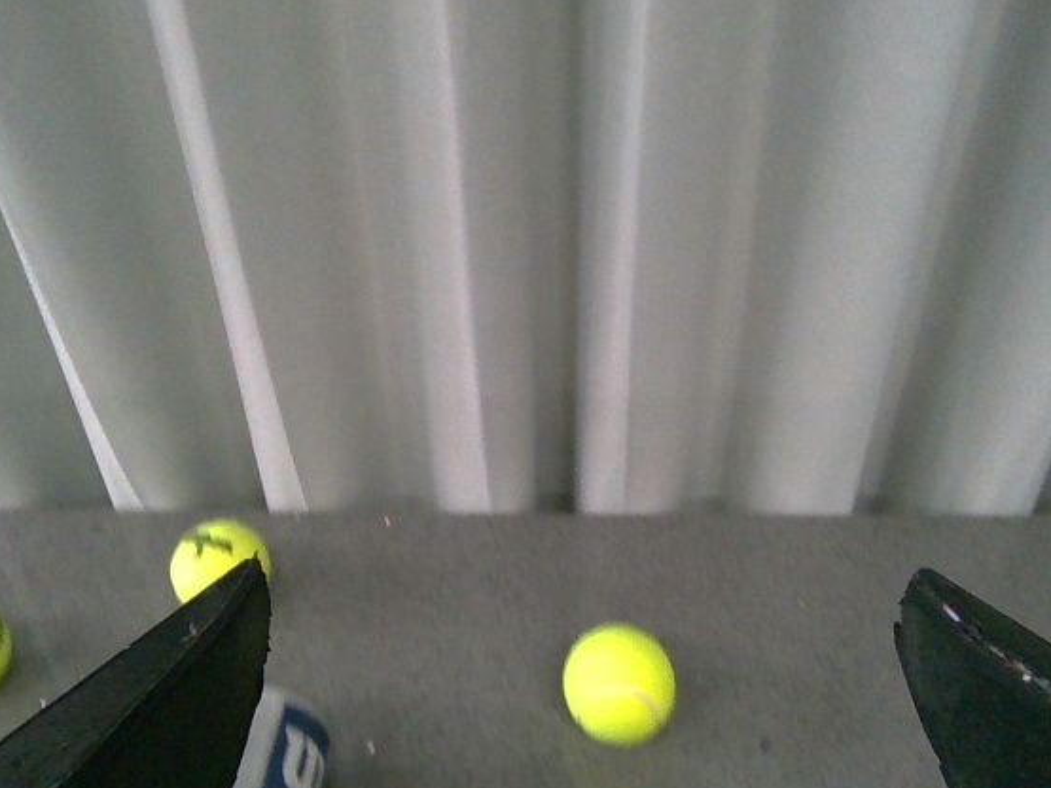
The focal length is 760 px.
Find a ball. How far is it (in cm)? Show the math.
Location: (622, 680)
Edge pixels: (619, 624), (619, 747)
Size in the image = 747 - 624 = 123 px
Real size ≈ 7.1 cm
Depth = focal length × real size / size in the image = 760 × 7.1 / 123 = 43.9 cm
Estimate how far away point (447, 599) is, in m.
0.579
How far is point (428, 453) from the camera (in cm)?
66.9
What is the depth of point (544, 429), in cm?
64.4
